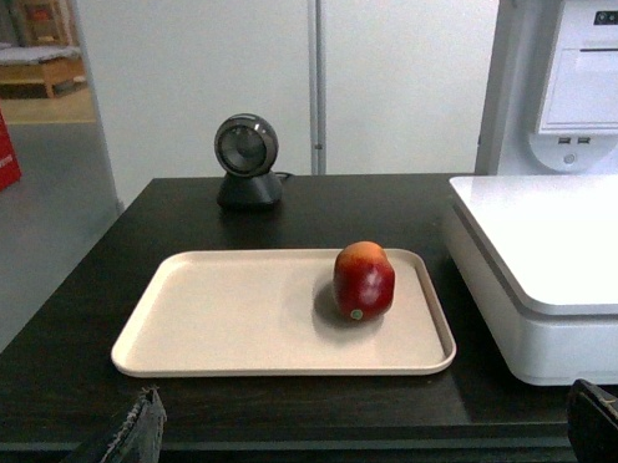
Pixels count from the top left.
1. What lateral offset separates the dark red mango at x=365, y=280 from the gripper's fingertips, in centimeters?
Estimate: 3.7 cm right.
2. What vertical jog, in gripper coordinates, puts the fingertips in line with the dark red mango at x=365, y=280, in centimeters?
It's 15.9 cm down in the gripper's frame.
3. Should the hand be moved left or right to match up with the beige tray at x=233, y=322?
Left, judging by the image.
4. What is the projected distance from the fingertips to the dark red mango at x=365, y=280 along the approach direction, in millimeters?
330 mm from the fingertips.
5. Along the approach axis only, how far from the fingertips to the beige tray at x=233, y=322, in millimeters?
Roughly 340 mm.
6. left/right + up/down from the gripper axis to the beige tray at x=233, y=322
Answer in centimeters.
Go 9.1 cm left and 21.2 cm down.
